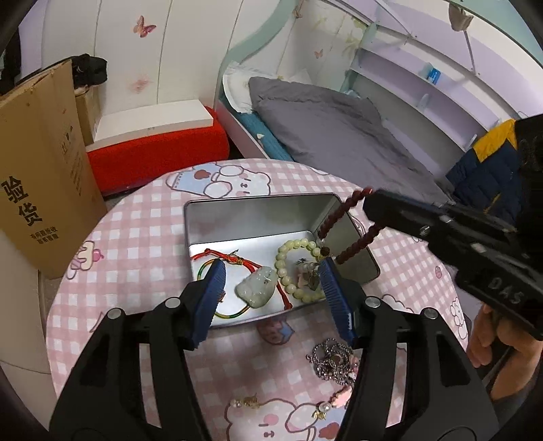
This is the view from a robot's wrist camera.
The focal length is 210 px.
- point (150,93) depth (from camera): 91.5 centimetres
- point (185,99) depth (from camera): 108.1 centimetres
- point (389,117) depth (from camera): 139.7 centimetres
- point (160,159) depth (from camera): 92.3 centimetres
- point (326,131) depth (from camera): 94.2 centimetres
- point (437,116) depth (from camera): 102.4 centimetres
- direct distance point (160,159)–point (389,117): 165.8 centimetres
